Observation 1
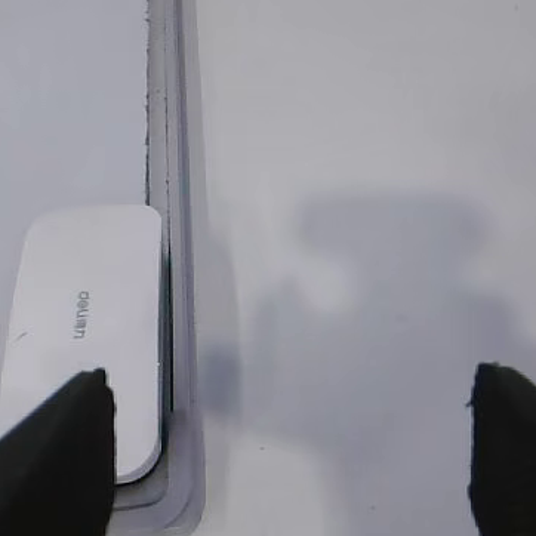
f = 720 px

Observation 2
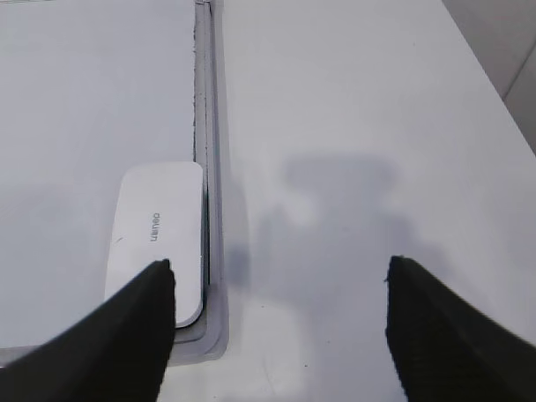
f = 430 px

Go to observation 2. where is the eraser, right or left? Left
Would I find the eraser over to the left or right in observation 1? Left
